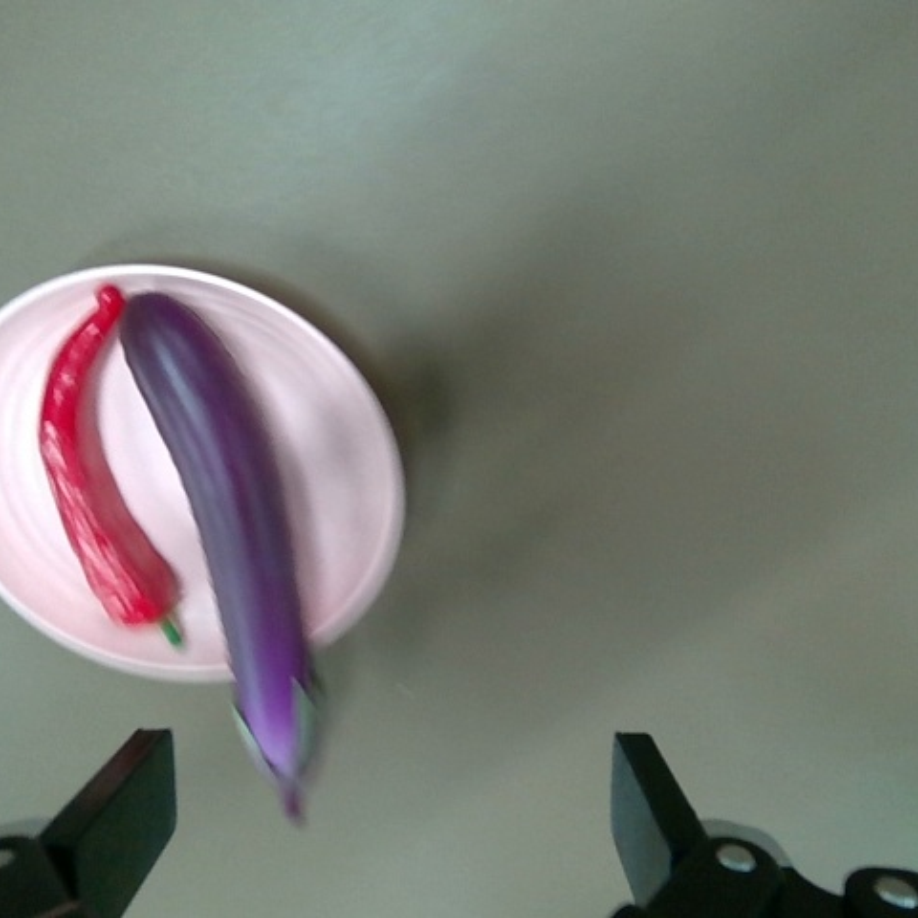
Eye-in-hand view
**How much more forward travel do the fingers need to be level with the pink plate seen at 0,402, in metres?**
0.17m

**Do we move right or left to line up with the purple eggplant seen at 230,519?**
Left

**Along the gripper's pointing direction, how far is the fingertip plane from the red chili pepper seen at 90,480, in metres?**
0.17m

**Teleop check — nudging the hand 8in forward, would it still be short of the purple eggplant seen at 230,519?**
No

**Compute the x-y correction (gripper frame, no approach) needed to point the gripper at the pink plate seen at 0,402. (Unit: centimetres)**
Left by 19cm / up by 8cm

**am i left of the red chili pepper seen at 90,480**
No

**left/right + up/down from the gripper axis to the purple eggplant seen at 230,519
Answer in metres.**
Left by 0.08m / up by 0.03m

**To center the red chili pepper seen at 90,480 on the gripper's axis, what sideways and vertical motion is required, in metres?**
Left by 0.15m / up by 0.04m

